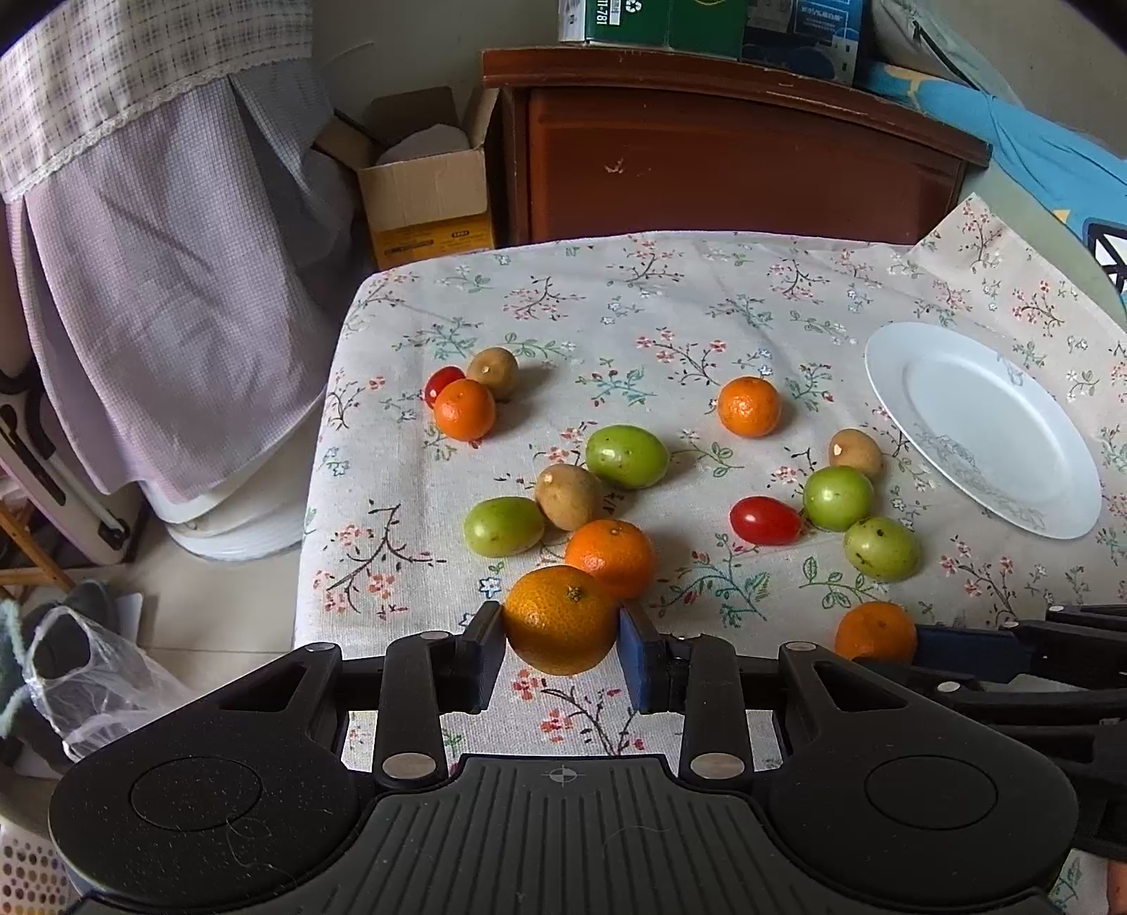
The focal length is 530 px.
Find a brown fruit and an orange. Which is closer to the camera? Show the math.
Brown fruit: at (568, 495), depth ≈ 20.4 cm
Orange: at (562, 620), depth ≈ 13.4 cm
Compare the depths: 13.4 < 20.4
Closer: orange
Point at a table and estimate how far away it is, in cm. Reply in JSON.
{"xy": [634, 310], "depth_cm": 33.6}
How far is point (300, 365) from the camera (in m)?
0.467
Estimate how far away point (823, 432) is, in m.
0.262
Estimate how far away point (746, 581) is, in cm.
20.2
